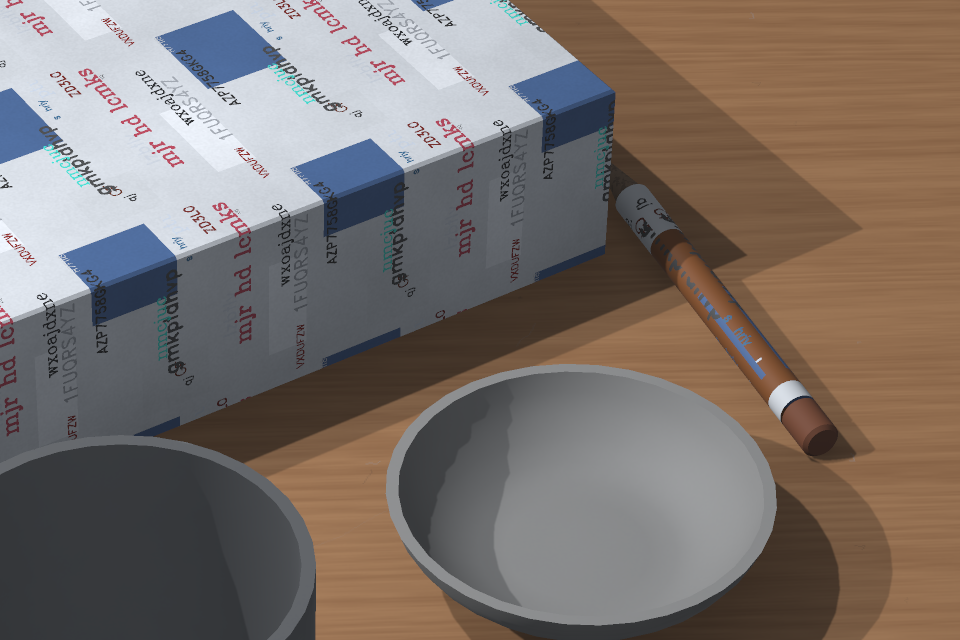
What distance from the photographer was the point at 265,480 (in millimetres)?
839

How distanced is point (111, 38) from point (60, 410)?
114mm

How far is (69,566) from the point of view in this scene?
2.838 ft

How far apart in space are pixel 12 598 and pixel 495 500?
15.6cm

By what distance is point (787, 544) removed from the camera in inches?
38.32

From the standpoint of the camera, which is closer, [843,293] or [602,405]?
[602,405]

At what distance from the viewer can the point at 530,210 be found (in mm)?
1031

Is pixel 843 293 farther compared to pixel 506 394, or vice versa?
pixel 843 293

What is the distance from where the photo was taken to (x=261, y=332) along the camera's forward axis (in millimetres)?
997

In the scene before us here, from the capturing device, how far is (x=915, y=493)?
98.9 cm

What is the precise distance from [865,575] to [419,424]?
11.4cm

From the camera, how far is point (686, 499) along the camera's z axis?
0.975 meters

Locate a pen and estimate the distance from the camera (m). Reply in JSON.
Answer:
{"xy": [723, 316], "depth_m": 1.026}

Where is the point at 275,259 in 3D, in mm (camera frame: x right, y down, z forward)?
(-50, -15, 985)

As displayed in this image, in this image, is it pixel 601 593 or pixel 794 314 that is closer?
pixel 601 593

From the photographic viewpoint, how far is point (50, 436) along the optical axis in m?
0.974

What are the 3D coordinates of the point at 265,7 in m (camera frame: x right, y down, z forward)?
(-0.056, -0.082, 1.047)
